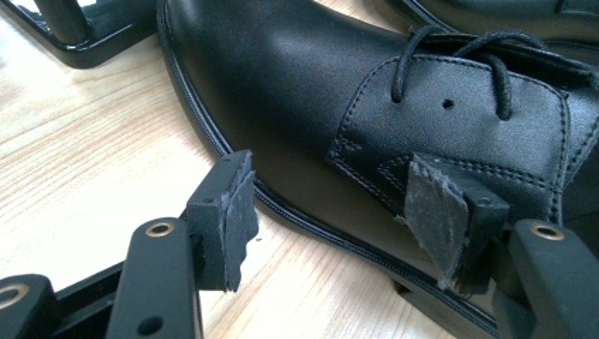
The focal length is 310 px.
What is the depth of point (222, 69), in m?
0.140
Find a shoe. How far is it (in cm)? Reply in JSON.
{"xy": [317, 89], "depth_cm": 11.4}
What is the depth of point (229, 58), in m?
0.138
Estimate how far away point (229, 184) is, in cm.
8.1
